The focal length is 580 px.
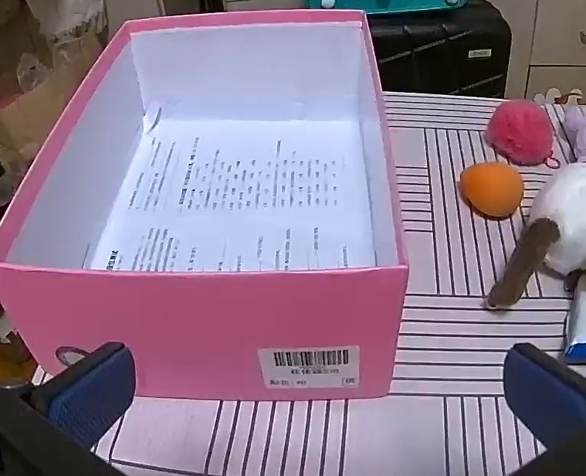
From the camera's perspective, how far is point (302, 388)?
0.990ft

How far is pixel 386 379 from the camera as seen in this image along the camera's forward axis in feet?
0.968

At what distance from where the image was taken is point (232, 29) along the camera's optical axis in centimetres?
44.9

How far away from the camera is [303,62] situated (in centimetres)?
46.7

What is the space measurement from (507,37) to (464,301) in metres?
0.804

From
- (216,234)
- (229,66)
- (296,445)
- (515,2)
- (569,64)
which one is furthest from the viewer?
(569,64)

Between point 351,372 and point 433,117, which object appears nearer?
point 351,372

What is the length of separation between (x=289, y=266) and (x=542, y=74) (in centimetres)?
114.9

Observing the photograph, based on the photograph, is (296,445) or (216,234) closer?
(296,445)

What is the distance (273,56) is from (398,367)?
0.277 m

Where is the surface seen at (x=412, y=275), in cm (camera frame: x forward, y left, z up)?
(37.8, -7.9, -2.5)

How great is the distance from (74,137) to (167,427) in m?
0.195

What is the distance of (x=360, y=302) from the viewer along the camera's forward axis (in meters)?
0.249

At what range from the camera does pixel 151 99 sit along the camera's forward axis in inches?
19.69

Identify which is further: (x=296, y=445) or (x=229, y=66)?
(x=229, y=66)

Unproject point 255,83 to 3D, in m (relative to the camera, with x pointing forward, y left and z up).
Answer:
(0.484, 0.033, 0.133)

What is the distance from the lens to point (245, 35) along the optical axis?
45.3cm

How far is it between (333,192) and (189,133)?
153 millimetres

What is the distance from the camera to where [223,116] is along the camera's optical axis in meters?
0.509

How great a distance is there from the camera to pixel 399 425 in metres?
0.299

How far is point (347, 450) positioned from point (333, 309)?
3.58 inches

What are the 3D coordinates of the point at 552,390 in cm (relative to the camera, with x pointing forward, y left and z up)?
(10.7, -5.3, -3.2)

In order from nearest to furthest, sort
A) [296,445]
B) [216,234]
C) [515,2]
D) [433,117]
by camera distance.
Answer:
[296,445]
[216,234]
[433,117]
[515,2]
